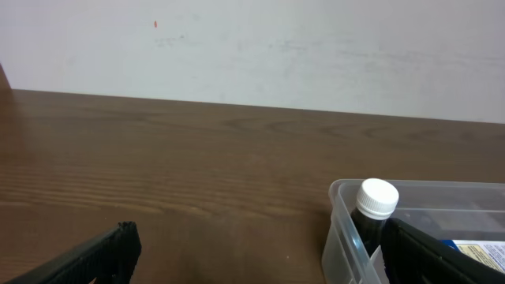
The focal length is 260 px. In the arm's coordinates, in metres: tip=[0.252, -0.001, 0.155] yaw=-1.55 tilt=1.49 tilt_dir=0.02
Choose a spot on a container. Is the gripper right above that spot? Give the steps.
Container: pixel (454, 210)
Spot straight below the gripper: below the image
Offset right in the image: about 0.224 m
Offset up in the image: about 0.132 m
Image right, in the arm's axes = (cos(yaw), sin(yaw)) = (cos(-1.55), sin(-1.55)) = (0.021, -1.000)
Image up, in the arm's axes = (-sin(yaw), cos(yaw)) = (1.000, 0.021)
Move = offset right * image right + offset up * image up = 0.224 * (0.021, -1.000) + 0.132 * (1.000, 0.021) = (0.137, -0.221) m
Goal = tip + move = (0.252, -0.001) + (0.137, -0.221) = (0.389, -0.222) m
Length of the move = sqrt(0.137^2 + (-0.221)^2) = 0.260 m
Lined up (within 0.02 m)? 0.260 >= 0.02, so no
